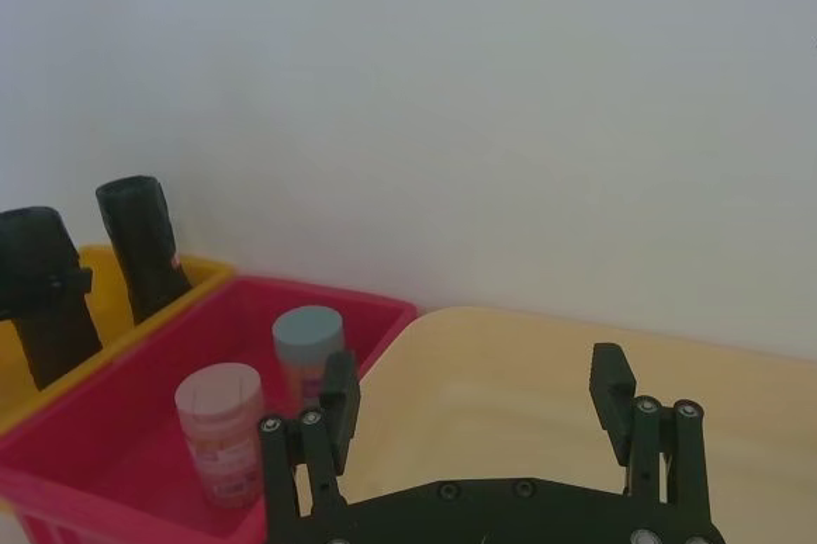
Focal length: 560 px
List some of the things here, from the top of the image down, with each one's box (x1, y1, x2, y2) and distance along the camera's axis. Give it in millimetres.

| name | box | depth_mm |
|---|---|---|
| black cylindrical container | [97, 176, 191, 323] | 421 |
| black cylindrical container | [0, 207, 101, 389] | 367 |
| yellow plastic bin | [0, 246, 233, 436] | 513 |
| jar with pink lid | [176, 363, 264, 507] | 319 |

